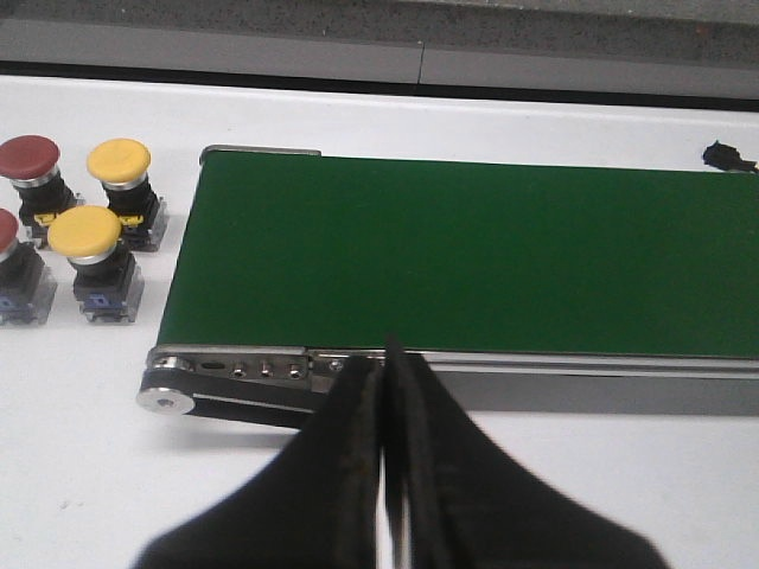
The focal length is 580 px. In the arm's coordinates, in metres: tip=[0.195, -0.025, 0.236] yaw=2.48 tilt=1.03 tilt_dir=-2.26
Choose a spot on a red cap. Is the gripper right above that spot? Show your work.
Red cap: pixel (8, 224)
Going straight down, the gripper lands: below the picture
Offset right in the picture: about -0.201 m
Offset up in the picture: about 0.178 m
Picture right, in the arm's axes = (cos(yaw), sin(yaw)) = (cos(2.48), sin(2.48)) = (-0.789, 0.614)
Picture up, in the arm's axes = (-sin(yaw), cos(yaw)) = (-0.614, -0.789)
Move = offset right * picture right + offset up * picture up = -0.201 * (-0.789, 0.614) + 0.178 * (-0.614, -0.789) = (0.049, -0.264) m
New position = tip + move = (0.195, -0.025) + (0.049, -0.264) = (0.244, -0.289) m
Length of the move = sqrt(0.049^2 + (-0.264)^2) = 0.269 m
Lined up (within 0.02 m)? 0.269 >= 0.02, so no
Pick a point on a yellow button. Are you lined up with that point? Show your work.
Yellow button: pixel (120, 160)
Going straight down, the gripper lands: below the picture
Offset right in the picture: about -0.154 m
Offset up in the picture: about 0.236 m
Picture right, in the arm's axes = (cos(yaw), sin(yaw)) = (cos(2.48), sin(2.48)) = (-0.789, 0.614)
Picture up, in the arm's axes = (-sin(yaw), cos(yaw)) = (-0.614, -0.789)
Move = offset right * picture right + offset up * picture up = -0.154 * (-0.789, 0.614) + 0.236 * (-0.614, -0.789) = (-0.023, -0.281) m
New position = tip + move = (0.195, -0.025) + (-0.023, -0.281) = (0.172, -0.306) m
Length of the move = sqrt((-0.023)^2 + (-0.281)^2) = 0.282 m
Lined up (within 0.02 m)? 0.282 >= 0.02, so no
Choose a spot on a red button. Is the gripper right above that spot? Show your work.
Red button: pixel (27, 157)
Going straight down, the gripper lands: below the picture
Offset right in the picture: about -0.210 m
Offset up in the picture: about 0.233 m
Picture right, in the arm's axes = (cos(yaw), sin(yaw)) = (cos(2.48), sin(2.48)) = (-0.789, 0.614)
Picture up, in the arm's axes = (-sin(yaw), cos(yaw)) = (-0.614, -0.789)
Move = offset right * picture right + offset up * picture up = -0.210 * (-0.789, 0.614) + 0.233 * (-0.614, -0.789) = (0.023, -0.313) m
New position = tip + move = (0.195, -0.025) + (0.023, -0.313) = (0.218, -0.338) m
Length of the move = sqrt(0.023^2 + (-0.313)^2) = 0.314 m
Lined up (within 0.02 m)? 0.314 >= 0.02, so no
